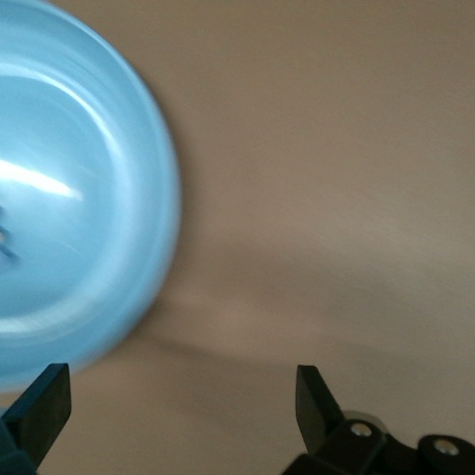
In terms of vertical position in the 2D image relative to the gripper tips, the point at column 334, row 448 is further down.
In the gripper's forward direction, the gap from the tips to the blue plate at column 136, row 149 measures 48 millimeters.
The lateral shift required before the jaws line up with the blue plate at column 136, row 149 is 27 millimeters to the left.
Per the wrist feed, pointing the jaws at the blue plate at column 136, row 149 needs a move up.
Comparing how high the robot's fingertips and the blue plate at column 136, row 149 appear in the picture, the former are lower.
